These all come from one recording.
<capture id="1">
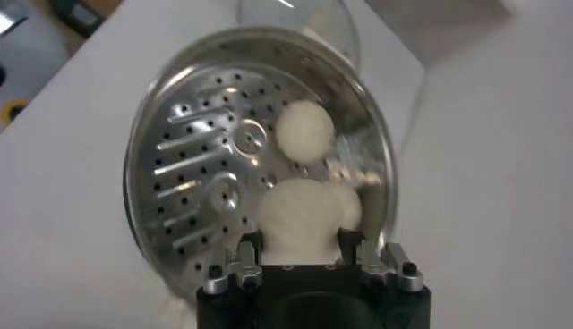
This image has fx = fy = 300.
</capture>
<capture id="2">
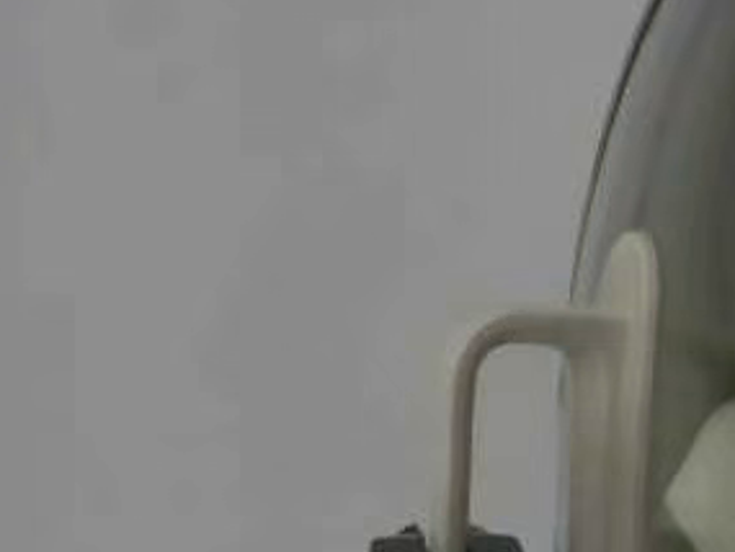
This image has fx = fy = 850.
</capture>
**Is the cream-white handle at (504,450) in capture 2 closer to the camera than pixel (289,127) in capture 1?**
no

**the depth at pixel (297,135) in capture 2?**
approximately 19.7 in

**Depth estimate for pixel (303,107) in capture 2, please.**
approximately 19.7 in

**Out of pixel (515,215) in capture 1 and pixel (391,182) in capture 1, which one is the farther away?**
pixel (515,215) in capture 1

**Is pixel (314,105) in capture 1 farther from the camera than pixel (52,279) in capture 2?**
no

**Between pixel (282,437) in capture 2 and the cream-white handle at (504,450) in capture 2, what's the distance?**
approximately 5.4 in

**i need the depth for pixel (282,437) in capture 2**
approximately 20.0 in

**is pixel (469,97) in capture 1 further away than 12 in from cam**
yes

